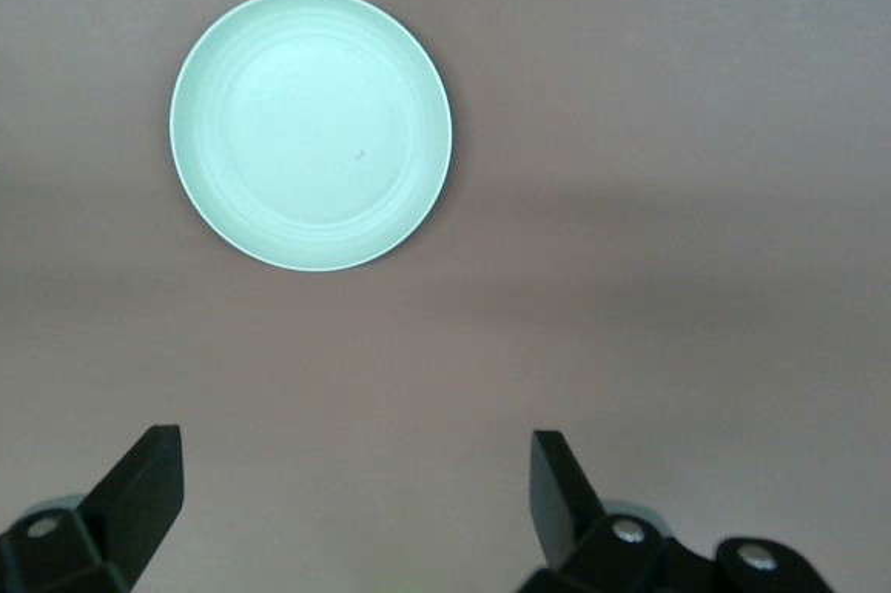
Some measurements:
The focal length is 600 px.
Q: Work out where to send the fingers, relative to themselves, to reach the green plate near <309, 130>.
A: To bring the fingertips to the green plate near <309, 130>, the gripper must move 6.3 cm to the left, 10.0 cm up and 34.8 cm forward.
